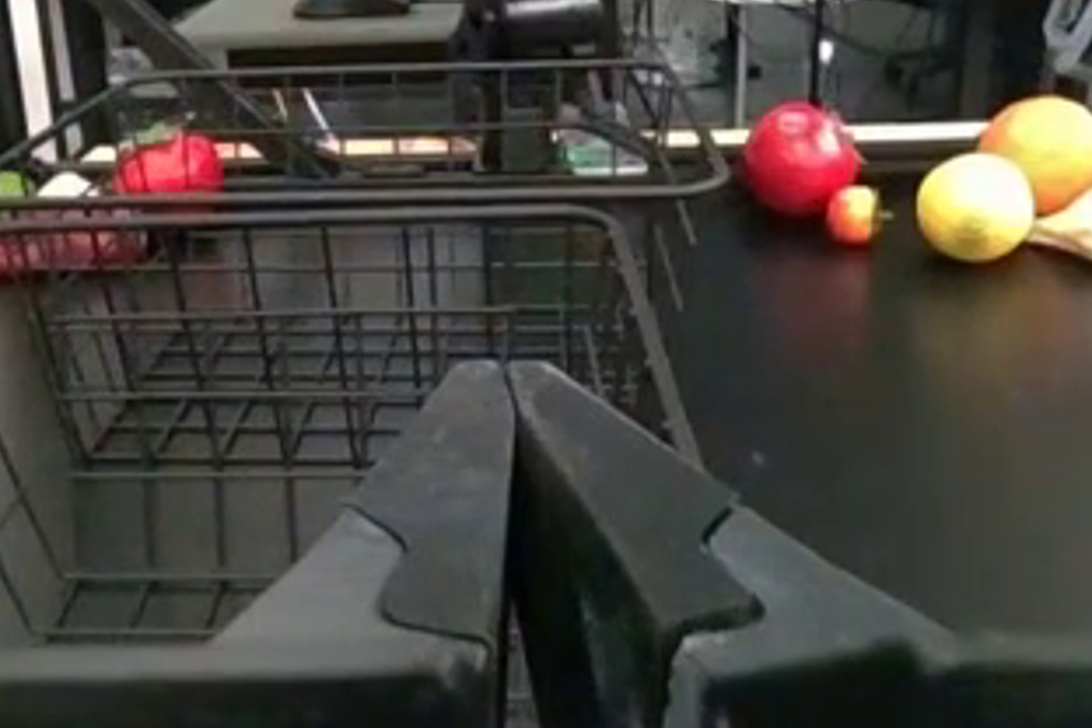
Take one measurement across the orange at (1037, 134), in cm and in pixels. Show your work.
True span: about 6.2 cm
Edges: (1011, 106), (1088, 188)
Apparent span = sqrt((1088 - 1011)^2 + (188 - 106)^2) = 112 px
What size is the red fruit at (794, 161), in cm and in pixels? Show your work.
True span: about 6.7 cm
Edges: (758, 198), (837, 119)
Apparent span = sqrt((837 - 758)^2 + (198 - 119)^2) = 112 px
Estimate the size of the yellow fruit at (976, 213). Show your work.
True span: about 5.8 cm
Edges: (976, 155), (976, 260)
Apparent span = 260 - 155 = 105 px
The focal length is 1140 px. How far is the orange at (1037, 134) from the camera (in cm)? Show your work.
Depth = focal length * true span / apparent span = 1140 * 6.2 / 112 = 63.1 cm
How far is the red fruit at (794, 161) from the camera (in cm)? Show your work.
Depth = focal length * true span / apparent span = 1140 * 6.7 / 112 = 68.2 cm
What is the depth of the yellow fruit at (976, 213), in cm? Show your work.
Depth = focal length * true span / apparent span = 1140 * 5.8 / 105 = 63.0 cm
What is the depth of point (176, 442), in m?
0.491
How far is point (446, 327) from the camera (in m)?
0.579
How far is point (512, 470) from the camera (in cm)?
8.3
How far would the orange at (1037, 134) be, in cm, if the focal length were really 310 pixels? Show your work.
Depth = focal length * true span / apparent span = 310 * 6.2 / 112 = 17.2 cm
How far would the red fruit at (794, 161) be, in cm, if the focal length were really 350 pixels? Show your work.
Depth = focal length * true span / apparent span = 350 * 6.7 / 112 = 20.9 cm
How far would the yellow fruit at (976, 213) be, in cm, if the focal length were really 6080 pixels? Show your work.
Depth = focal length * true span / apparent span = 6080 * 5.8 / 105 = 335.8 cm
